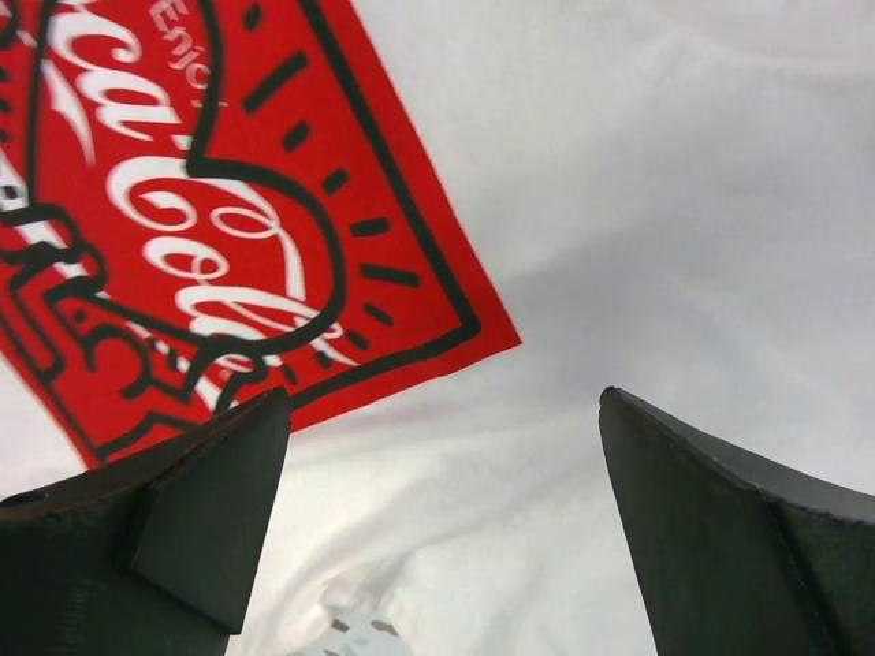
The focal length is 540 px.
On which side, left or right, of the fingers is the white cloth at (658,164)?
right
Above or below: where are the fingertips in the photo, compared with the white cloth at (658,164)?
below
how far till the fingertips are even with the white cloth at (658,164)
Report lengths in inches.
about 3.0 inches
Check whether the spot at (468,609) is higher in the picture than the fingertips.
no
